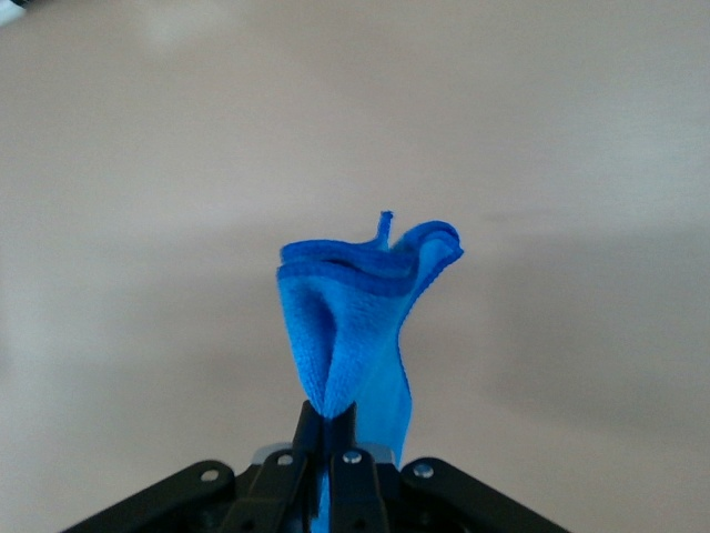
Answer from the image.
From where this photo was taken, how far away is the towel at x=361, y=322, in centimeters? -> around 15.1 cm
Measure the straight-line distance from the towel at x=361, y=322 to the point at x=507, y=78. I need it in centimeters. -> around 28.3 cm
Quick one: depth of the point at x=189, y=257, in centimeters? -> around 49.2 cm
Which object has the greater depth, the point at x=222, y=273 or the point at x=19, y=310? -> the point at x=19, y=310
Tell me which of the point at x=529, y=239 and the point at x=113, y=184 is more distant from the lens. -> the point at x=113, y=184
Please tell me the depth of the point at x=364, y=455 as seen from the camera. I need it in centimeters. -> around 11.8 cm
